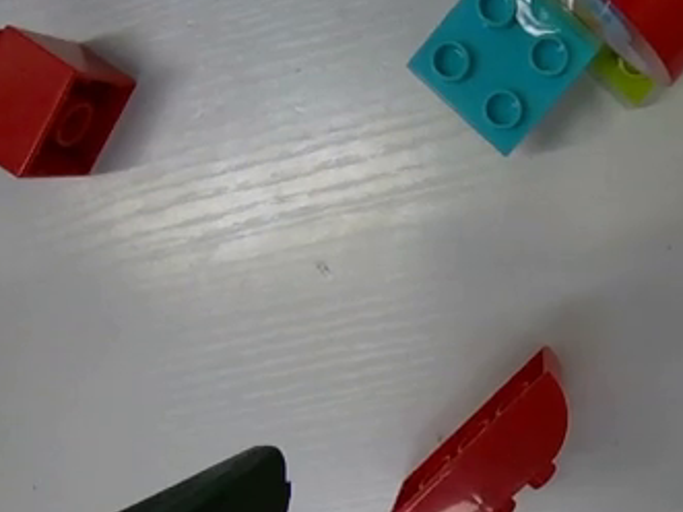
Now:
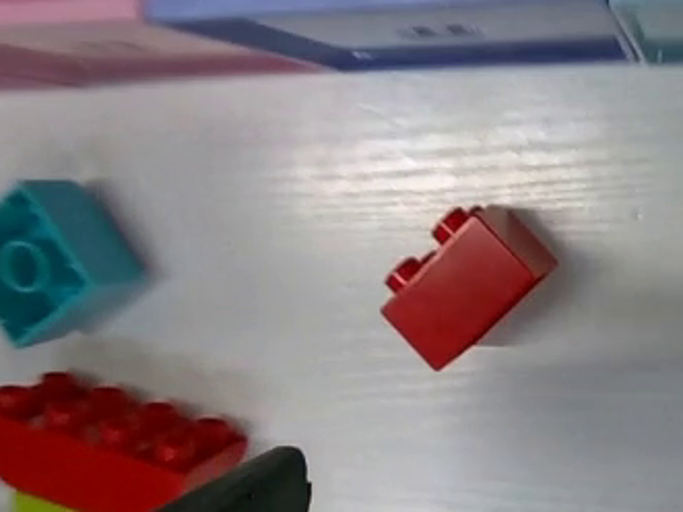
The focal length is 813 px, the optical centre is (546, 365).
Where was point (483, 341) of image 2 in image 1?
[92, 170]
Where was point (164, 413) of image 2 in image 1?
out of view
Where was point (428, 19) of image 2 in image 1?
out of view
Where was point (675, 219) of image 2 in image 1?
[220, 19]
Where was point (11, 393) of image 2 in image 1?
out of view
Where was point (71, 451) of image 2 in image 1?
out of view
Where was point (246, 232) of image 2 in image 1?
out of view
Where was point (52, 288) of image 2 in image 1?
out of view
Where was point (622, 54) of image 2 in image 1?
out of view
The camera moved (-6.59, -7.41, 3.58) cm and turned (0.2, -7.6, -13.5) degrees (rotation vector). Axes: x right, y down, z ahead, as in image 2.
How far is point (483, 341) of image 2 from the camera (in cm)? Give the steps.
In image 1: (92, 170)
Lens distortion: small
With the camera's turn undone = (92, 170) rotated by (-0.2, 7.6, 13.5) degrees = (277, 102)
Disparity in y = 102 − 341 = -239 px
Pixels from centre = 102 − 365 = -263 px
Depth = (focal length × move down − pixels from centre × move ahead) ÷ disparity = (813 × (-7.41) − (-263) × 3.58) ÷ (-239) = (-6024.33 − (-941.54)) ÷ (-239) = -5082.79 ÷ (-239) = 21.3 cm
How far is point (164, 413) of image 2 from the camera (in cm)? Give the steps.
In image 1: out of view, so can't triangulate
Depth by eye ≈ 21.9 cm
